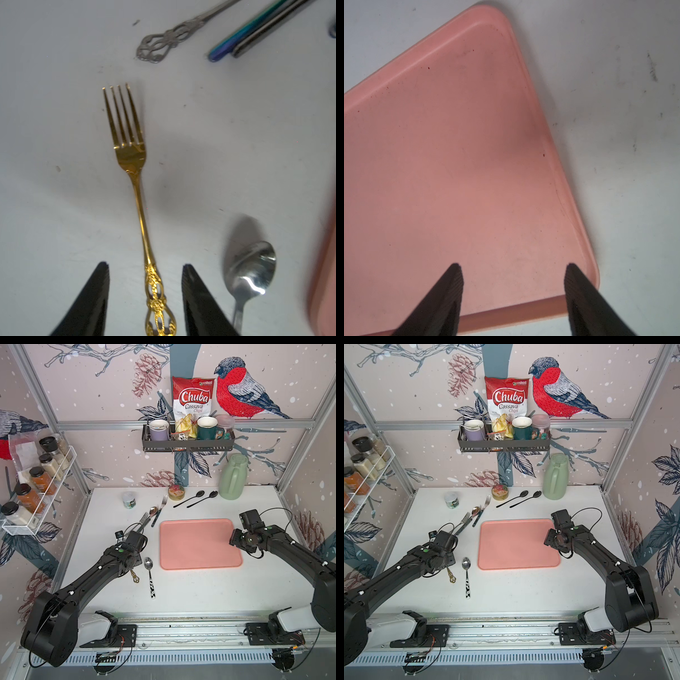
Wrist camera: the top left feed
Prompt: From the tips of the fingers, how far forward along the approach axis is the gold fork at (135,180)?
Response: 8 centimeters forward.

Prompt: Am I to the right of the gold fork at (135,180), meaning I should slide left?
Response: yes

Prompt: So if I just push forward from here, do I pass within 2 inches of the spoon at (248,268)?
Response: no

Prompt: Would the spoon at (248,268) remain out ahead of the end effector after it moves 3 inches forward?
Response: no

